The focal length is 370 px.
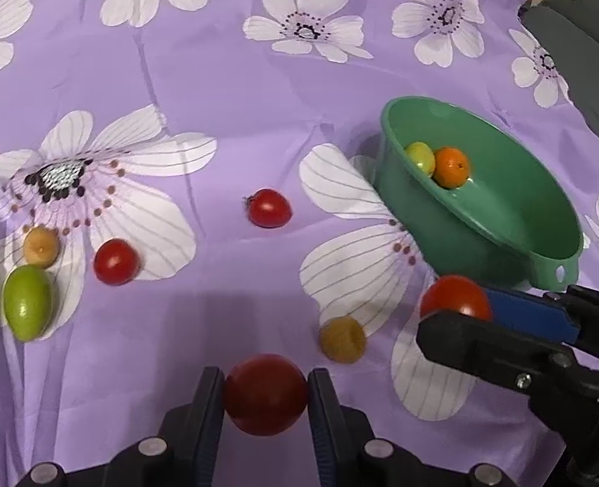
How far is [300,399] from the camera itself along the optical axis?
0.357ft

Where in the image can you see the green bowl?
[561, 232]

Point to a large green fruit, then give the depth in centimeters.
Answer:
[27, 301], 15.8 centimeters

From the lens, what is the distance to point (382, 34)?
2.118 ft

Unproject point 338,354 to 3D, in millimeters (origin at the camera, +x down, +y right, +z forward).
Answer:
(63, 23, 200)

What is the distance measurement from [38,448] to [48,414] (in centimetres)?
2.1

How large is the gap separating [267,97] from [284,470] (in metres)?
0.351

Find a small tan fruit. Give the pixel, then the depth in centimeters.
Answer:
(41, 247), 19.0 centimeters

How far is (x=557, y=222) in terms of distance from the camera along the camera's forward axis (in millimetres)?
288

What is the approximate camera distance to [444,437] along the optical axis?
0.178 m

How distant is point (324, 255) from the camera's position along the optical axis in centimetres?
25.6

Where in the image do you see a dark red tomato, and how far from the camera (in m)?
[265,395], 0.103 m

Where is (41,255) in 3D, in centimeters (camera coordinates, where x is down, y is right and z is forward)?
(0.3, -16.3, 19.0)

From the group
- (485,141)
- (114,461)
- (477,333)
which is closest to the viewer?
(114,461)

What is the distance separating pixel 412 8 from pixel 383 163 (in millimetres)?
570

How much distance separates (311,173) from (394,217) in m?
0.075

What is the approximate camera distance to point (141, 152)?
0.247m

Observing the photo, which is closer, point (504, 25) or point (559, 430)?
point (559, 430)

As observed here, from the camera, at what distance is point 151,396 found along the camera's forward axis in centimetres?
16.9

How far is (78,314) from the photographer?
7.39 inches

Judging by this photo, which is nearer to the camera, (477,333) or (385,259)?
(477,333)

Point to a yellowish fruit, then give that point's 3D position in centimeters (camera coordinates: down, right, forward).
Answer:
(342, 339), at (5.4, 2.5, 20.1)

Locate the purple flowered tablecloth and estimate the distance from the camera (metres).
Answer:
(210, 77), 0.396 metres
